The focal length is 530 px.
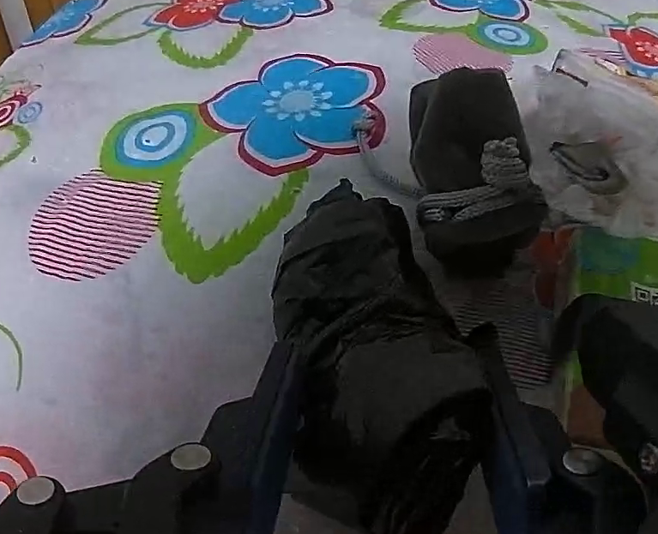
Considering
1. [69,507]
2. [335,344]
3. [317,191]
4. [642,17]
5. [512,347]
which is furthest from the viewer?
[642,17]

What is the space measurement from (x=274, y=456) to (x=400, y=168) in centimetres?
13.9

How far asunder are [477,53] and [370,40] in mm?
59

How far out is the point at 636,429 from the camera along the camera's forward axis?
0.062 meters

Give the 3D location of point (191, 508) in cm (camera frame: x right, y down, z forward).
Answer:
(-2.1, 3.6, 7.0)

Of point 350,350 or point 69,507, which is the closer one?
point 69,507

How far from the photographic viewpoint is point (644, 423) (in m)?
0.061

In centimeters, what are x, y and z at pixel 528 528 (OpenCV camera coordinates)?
(2.7, 3.7, 6.4)

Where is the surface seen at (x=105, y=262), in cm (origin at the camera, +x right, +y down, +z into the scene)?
(-7.9, 0.0, 17.5)

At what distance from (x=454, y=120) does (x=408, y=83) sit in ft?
0.399

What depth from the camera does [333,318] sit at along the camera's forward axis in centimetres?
12.3

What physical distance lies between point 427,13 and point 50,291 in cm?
25.7

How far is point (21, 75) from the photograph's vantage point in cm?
27.2

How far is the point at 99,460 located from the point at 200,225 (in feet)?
0.291

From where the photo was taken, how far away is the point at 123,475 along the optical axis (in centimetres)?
12.7

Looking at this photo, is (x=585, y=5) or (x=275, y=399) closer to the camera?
(x=275, y=399)

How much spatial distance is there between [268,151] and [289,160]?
1.1 centimetres

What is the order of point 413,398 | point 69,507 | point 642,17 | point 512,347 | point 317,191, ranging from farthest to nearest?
point 642,17
point 317,191
point 512,347
point 413,398
point 69,507

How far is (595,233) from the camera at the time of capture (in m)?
0.143

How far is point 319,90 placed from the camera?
0.236 metres

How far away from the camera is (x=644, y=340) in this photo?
2.89 inches

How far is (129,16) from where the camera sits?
31.2cm

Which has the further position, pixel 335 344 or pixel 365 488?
pixel 335 344
